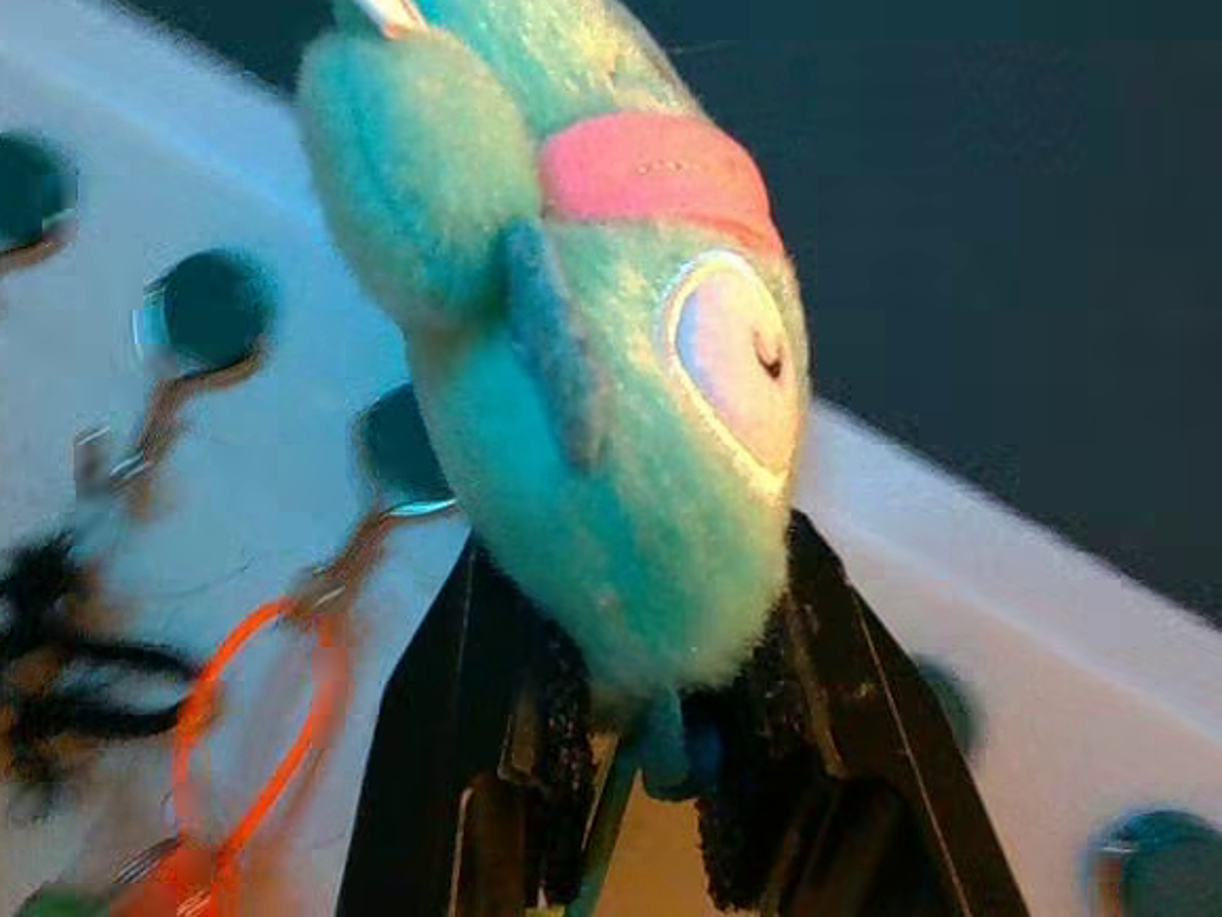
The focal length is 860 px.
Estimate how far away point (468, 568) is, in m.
0.077
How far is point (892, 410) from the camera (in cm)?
13.5
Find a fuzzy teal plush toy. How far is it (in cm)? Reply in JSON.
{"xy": [569, 247], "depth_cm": 6.7}
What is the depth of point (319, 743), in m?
0.133
